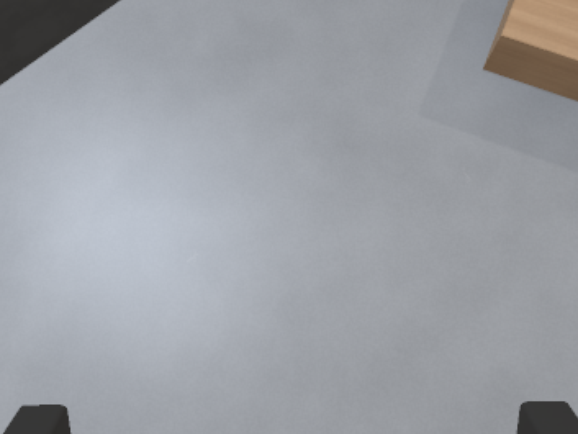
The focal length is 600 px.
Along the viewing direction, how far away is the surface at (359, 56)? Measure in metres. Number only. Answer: 0.201
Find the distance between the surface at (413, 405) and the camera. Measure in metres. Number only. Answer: 0.175
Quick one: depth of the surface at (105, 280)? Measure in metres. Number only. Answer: 0.188
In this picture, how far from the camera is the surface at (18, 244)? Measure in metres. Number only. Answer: 0.192
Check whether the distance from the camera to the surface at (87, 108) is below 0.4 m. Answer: yes
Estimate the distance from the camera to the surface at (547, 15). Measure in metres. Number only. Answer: 0.176
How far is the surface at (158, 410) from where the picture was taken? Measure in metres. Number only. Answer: 0.178
